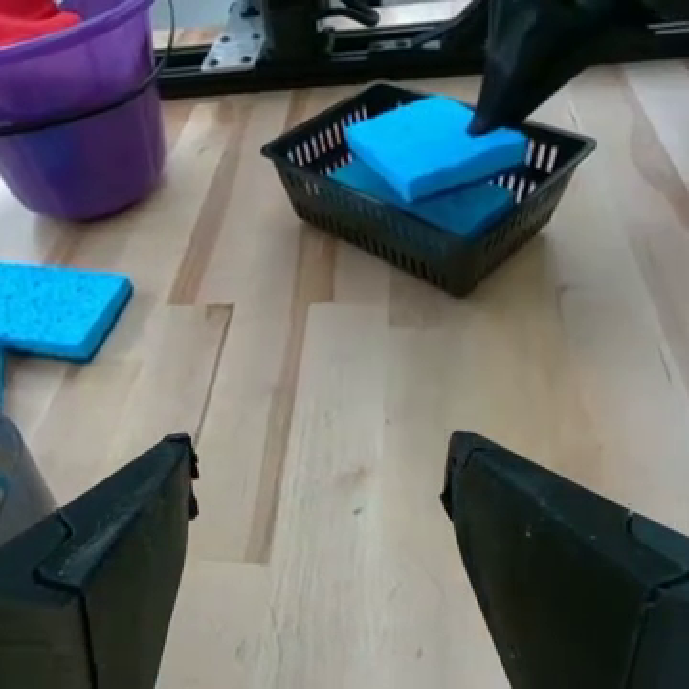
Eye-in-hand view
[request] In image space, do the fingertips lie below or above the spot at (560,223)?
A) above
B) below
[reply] B
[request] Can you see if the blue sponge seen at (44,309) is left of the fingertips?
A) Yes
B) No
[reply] A
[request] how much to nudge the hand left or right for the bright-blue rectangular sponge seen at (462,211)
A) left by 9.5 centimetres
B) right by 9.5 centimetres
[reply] B
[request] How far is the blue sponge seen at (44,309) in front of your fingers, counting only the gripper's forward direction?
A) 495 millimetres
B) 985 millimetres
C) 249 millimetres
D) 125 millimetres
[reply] C
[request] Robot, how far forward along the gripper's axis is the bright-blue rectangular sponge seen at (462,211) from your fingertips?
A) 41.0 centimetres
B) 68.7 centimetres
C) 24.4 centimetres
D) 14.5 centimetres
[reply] C
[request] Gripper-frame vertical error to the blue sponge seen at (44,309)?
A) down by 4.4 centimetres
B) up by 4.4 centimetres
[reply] A
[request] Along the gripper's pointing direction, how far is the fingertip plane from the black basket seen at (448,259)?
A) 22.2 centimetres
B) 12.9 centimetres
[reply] A
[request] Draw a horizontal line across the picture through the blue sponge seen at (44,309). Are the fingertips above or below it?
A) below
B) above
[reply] A
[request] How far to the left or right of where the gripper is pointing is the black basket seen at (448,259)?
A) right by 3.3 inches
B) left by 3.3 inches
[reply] A
